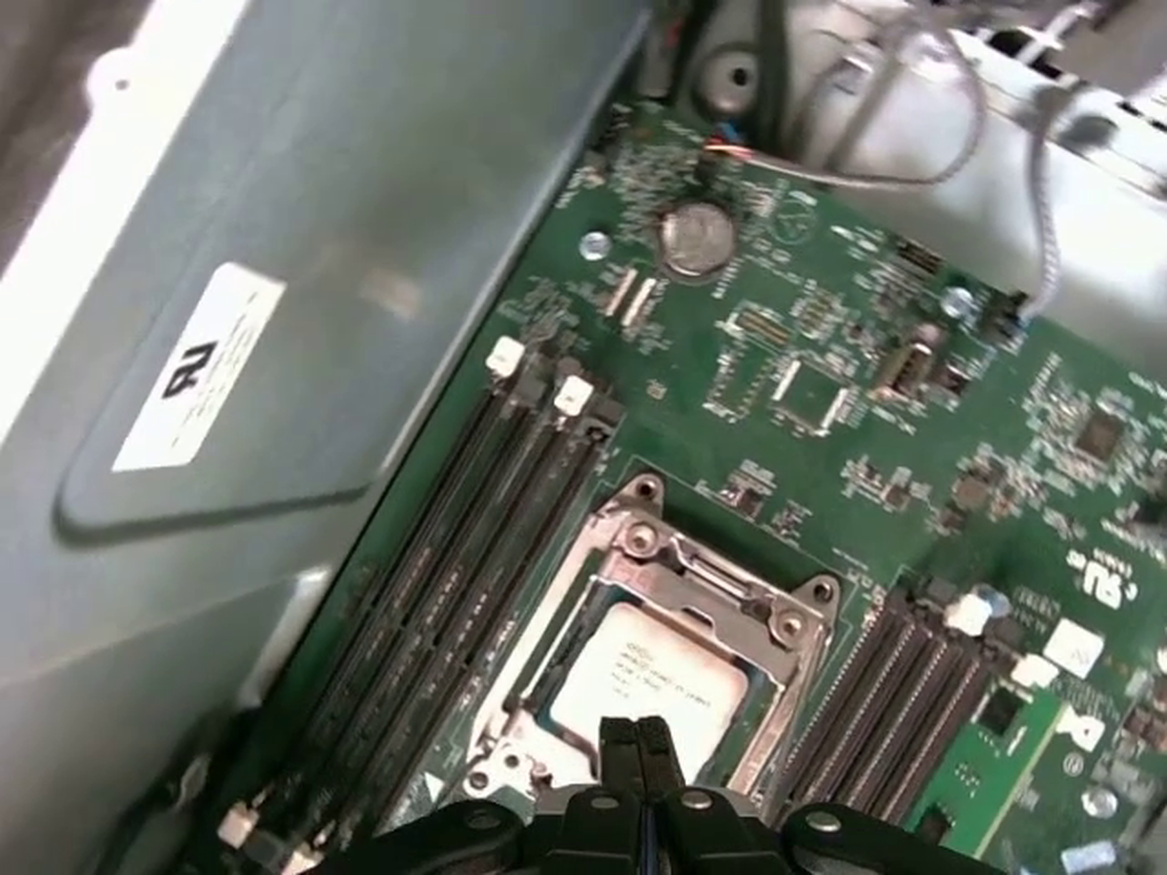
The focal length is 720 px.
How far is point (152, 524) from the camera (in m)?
0.106
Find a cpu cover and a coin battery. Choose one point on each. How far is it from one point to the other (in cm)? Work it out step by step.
Cpu cover: at (702, 593), depth ≈ 19.3 cm
Coin battery: at (699, 236), depth ≈ 19.5 cm
Gap in the image plane ≈ 9.6 cm
Depth gap = 19.5 - 19.3 = 0.2 cm
Straight-line distance = sqrt(gap in the image plane^2 + depth gap^2) = sqrt(9.6^2 + 0.2^2) = 9.6 cm
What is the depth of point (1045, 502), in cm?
19.6
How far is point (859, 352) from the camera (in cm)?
19.9
